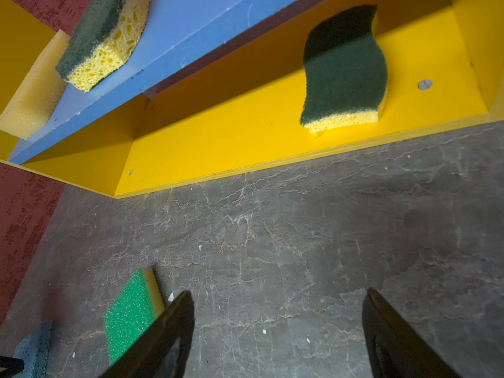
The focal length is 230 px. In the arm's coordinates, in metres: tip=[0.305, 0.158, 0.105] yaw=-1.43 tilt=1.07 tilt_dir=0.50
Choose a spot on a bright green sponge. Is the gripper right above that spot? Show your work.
Bright green sponge: at (138, 305)
Where the gripper would land: (346, 309)
Offset right in the picture ≈ -0.217 m
Offset up in the picture ≈ 0.001 m
Picture right, in the arm's axes = (cos(yaw), sin(yaw)) = (cos(-1.43), sin(-1.43)) = (0.140, -0.990)
Picture up, in the arm's axes = (-sin(yaw), cos(yaw)) = (0.990, 0.140)
Move = offset right · picture right + offset up · picture up = -0.217 · (0.140, -0.990) + 0.001 · (0.990, 0.140) = (-0.029, 0.215) m
New position = tip + move = (0.305, 0.158) + (-0.029, 0.215) = (0.276, 0.373) m
Length of the move = √((-0.029)² + 0.215²) = 0.217 m
Lined up (within 0.02 m)? 0.217 ≥ 0.02, so no
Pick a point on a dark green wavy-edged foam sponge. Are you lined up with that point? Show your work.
Dark green wavy-edged foam sponge: at (345, 69)
Where the gripper would land: (346, 309)
Offset right in the picture ≈ 0.037 m
Offset up in the picture ≈ 0.166 m
Picture right, in the arm's axes = (cos(yaw), sin(yaw)) = (cos(-1.43), sin(-1.43)) = (0.140, -0.990)
Picture up, in the arm's axes = (-sin(yaw), cos(yaw)) = (0.990, 0.140)
Move = offset right · picture right + offset up · picture up = 0.037 · (0.140, -0.990) + 0.166 · (0.990, 0.140) = (0.170, -0.013) m
New position = tip + move = (0.305, 0.158) + (0.170, -0.013) = (0.475, 0.145) m
Length of the move = √(0.170² + (-0.013)²) = 0.170 m
Lined up (within 0.02 m)? 0.170 ≥ 0.02, so no
